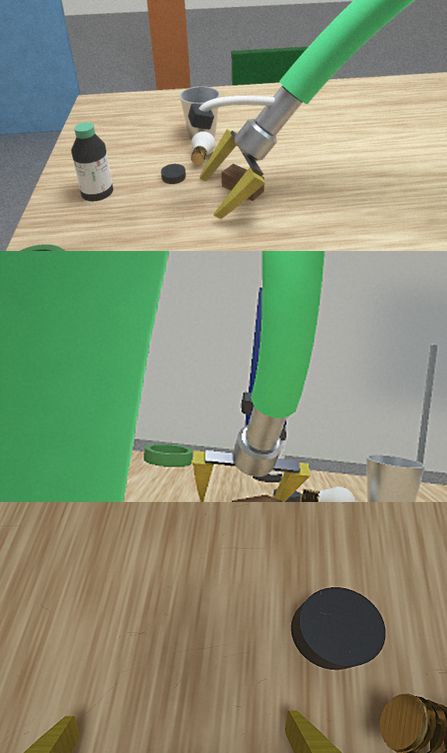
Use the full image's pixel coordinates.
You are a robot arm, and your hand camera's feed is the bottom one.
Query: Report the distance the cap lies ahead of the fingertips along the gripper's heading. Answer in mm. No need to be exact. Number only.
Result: 22
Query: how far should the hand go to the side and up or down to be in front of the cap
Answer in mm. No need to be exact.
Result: 82 right, 41 up
